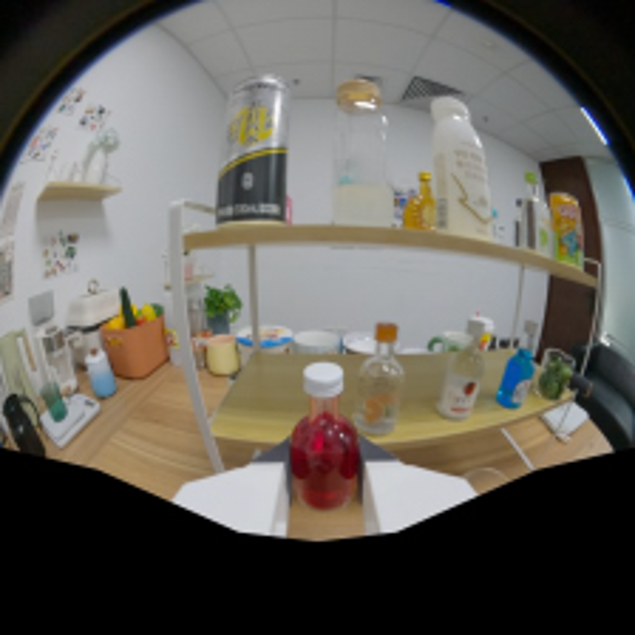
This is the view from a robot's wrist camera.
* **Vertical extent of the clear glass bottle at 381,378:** 0.095 m
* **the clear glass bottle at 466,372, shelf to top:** 0.082 m
